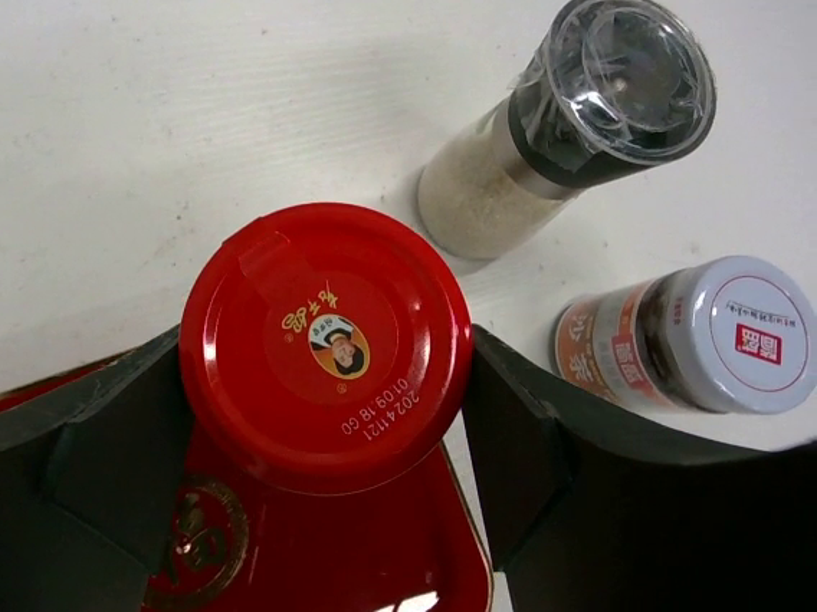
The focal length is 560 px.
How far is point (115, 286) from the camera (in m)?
0.255
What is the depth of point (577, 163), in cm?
18.8
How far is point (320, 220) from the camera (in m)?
0.130
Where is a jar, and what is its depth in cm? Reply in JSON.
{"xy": [709, 338], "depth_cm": 20.6}
